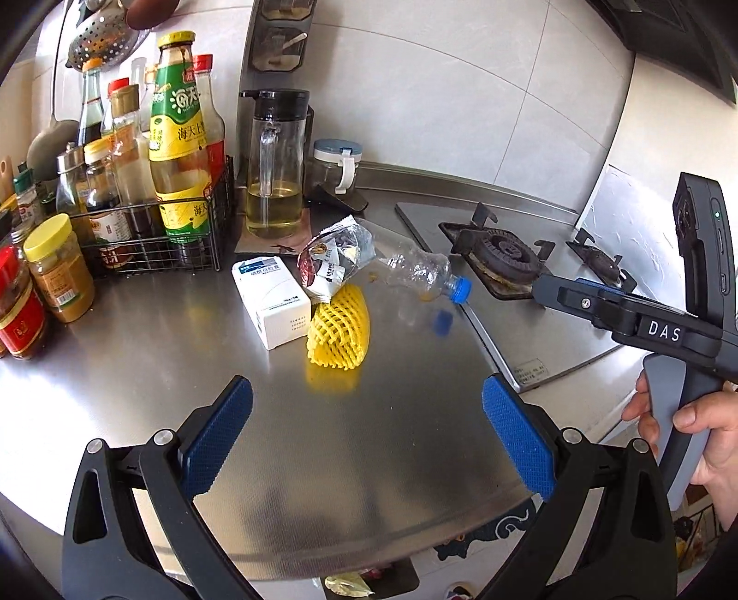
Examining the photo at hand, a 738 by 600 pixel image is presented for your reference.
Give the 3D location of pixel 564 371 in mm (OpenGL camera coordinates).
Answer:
(235, -90, -275)

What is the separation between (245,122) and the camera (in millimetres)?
355

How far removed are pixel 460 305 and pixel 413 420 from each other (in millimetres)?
170

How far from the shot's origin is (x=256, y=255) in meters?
0.331

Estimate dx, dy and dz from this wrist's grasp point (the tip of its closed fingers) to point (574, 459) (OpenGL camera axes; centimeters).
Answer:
(5.7, -1.0, 7.7)

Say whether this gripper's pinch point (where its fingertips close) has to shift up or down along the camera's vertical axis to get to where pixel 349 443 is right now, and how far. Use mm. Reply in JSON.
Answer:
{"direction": "down", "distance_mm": 75}

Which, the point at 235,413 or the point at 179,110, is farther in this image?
the point at 179,110

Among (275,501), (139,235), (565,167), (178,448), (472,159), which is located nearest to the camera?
(178,448)

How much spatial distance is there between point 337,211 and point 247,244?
17.9 cm

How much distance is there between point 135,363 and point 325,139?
446mm

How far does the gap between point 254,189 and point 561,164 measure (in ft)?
2.766

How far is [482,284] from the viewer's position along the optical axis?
1.199ft

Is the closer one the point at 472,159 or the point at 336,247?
the point at 336,247

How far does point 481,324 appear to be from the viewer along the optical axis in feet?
1.003

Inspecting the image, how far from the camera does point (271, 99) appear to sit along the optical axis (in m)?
0.238

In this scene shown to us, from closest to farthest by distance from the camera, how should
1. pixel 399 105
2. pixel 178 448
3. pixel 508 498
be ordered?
pixel 178 448, pixel 508 498, pixel 399 105

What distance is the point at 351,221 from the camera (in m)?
0.264

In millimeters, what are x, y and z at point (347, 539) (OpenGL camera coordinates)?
(-15, -161, -137)

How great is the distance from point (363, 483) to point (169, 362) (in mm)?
192

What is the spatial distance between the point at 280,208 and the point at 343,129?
0.866ft

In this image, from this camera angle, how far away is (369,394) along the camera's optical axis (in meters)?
0.229

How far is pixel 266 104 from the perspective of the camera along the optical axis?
0.792 ft

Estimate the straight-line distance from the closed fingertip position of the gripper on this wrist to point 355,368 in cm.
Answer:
11.9

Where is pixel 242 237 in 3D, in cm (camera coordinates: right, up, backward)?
(-16.8, 7.8, -34.5)

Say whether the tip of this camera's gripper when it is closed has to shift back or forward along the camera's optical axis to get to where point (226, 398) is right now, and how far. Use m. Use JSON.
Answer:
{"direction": "back", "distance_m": 0.041}

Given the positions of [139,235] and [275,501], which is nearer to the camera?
[275,501]

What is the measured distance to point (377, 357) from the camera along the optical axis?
259 millimetres
